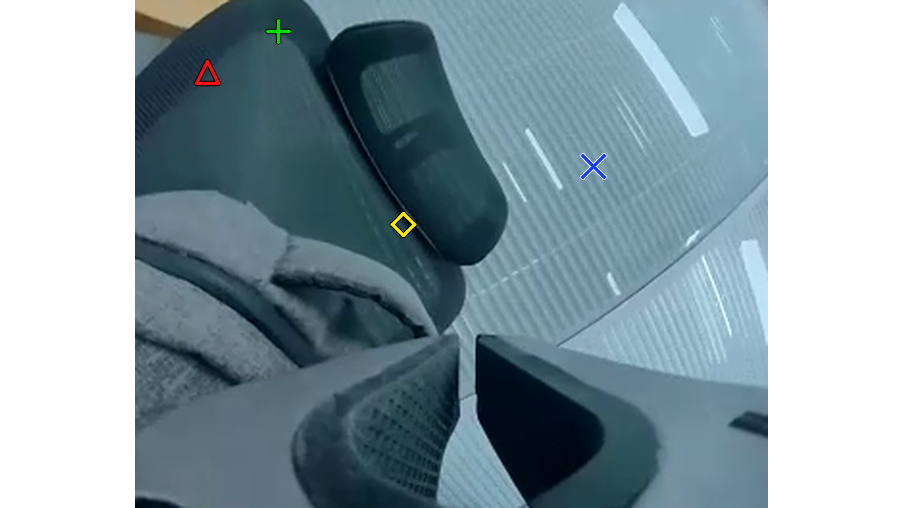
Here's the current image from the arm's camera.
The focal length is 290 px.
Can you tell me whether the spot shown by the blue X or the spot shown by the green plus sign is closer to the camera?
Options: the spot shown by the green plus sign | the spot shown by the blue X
the spot shown by the green plus sign
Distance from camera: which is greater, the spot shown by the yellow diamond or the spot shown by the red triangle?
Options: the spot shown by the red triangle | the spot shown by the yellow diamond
the spot shown by the yellow diamond
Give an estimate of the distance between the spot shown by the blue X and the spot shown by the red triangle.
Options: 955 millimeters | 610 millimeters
610 millimeters
